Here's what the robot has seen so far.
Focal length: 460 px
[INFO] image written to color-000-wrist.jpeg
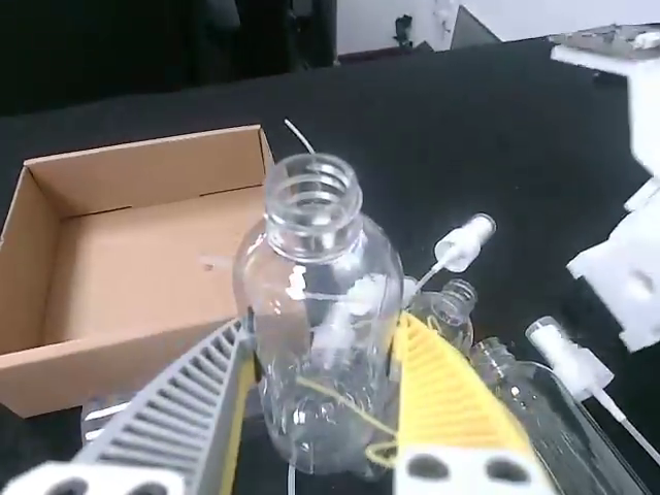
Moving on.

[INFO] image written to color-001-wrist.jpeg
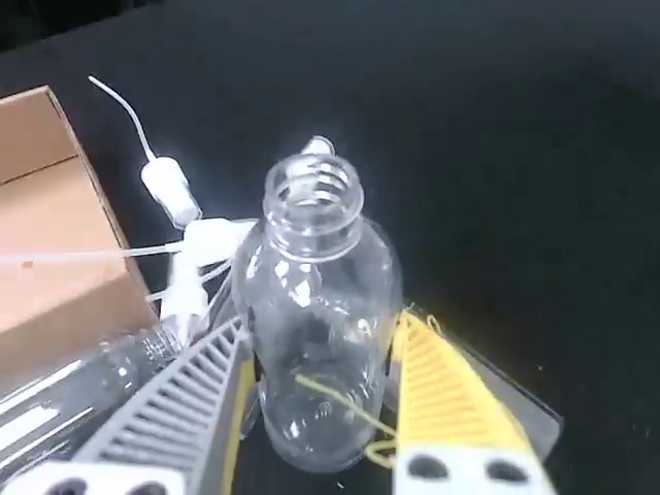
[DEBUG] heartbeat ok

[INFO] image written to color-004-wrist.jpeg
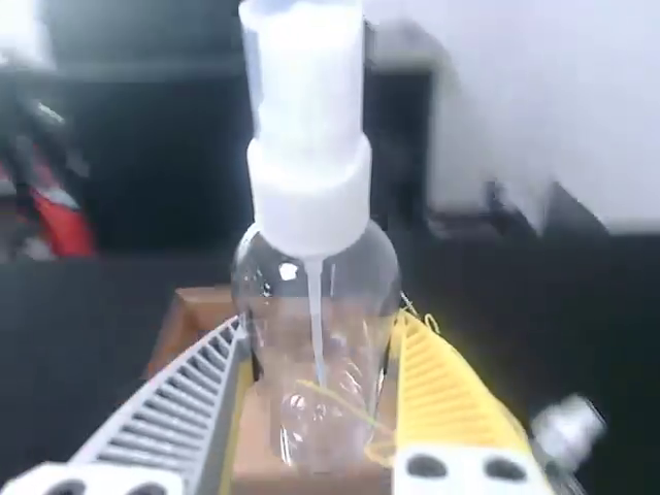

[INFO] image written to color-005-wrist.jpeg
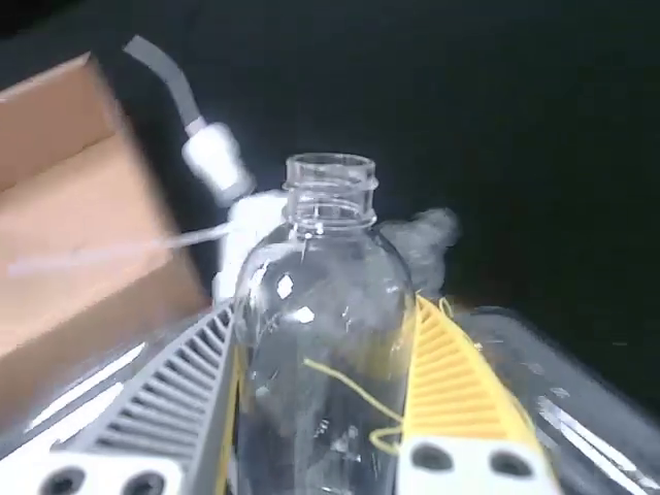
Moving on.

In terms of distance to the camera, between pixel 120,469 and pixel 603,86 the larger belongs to pixel 603,86.
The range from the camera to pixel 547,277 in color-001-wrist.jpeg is 272 millimetres.
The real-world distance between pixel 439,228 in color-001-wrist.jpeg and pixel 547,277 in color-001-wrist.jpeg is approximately 73 millimetres.
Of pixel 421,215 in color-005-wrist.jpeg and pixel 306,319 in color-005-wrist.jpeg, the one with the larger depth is pixel 421,215 in color-005-wrist.jpeg.
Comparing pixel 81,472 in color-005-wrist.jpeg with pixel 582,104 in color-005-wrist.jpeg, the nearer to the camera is pixel 81,472 in color-005-wrist.jpeg.
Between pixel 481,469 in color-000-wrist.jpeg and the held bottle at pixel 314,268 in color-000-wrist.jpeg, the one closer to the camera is pixel 481,469 in color-000-wrist.jpeg.
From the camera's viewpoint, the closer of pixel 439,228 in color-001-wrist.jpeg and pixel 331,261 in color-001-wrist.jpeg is pixel 331,261 in color-001-wrist.jpeg.
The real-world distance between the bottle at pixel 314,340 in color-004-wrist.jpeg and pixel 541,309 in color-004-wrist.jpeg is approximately 433 millimetres.
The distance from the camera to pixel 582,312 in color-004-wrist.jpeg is 465 millimetres.
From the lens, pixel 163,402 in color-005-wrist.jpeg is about 91 millimetres away.
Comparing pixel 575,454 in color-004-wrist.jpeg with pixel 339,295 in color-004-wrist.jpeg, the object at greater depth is pixel 575,454 in color-004-wrist.jpeg.
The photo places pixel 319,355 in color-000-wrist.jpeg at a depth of 112 millimetres.
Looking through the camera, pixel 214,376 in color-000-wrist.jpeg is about 104 millimetres away.
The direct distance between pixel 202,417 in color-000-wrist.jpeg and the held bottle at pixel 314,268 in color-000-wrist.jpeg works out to 38 millimetres.
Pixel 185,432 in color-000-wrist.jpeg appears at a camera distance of 88 millimetres.
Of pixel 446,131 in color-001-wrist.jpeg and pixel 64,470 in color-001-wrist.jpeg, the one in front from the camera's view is pixel 64,470 in color-001-wrist.jpeg.
